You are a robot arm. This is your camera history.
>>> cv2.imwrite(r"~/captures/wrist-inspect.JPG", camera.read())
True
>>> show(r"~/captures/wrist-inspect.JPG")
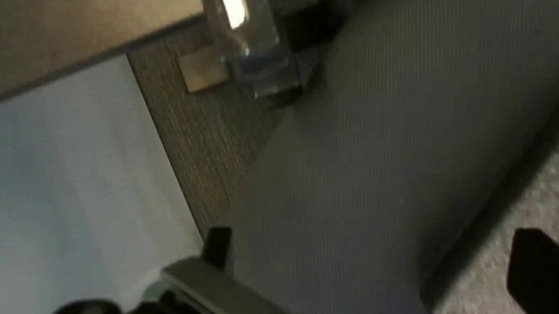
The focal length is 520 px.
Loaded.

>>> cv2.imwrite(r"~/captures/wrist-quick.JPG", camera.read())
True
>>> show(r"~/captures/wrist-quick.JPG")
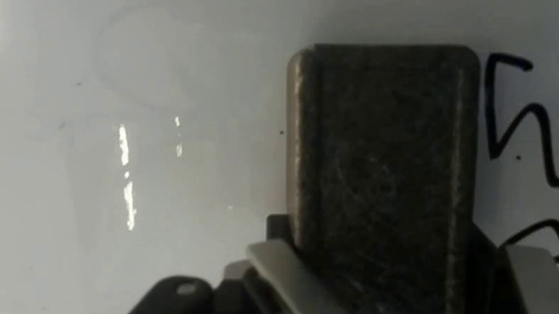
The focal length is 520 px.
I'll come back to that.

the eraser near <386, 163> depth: 139 millimeters
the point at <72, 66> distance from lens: 167 millimeters
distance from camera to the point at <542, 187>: 178 millimeters
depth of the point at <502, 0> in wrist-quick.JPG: 165 millimeters
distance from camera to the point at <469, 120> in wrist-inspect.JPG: 221 millimeters
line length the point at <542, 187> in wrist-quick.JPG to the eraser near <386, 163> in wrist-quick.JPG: 74 millimeters
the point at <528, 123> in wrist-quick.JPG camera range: 173 millimeters
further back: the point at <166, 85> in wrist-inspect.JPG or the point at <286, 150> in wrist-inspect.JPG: The point at <166, 85> in wrist-inspect.JPG
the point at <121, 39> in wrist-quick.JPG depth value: 165 millimeters
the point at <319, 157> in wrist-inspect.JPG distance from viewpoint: 245 millimeters
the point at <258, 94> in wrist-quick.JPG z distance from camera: 170 millimeters
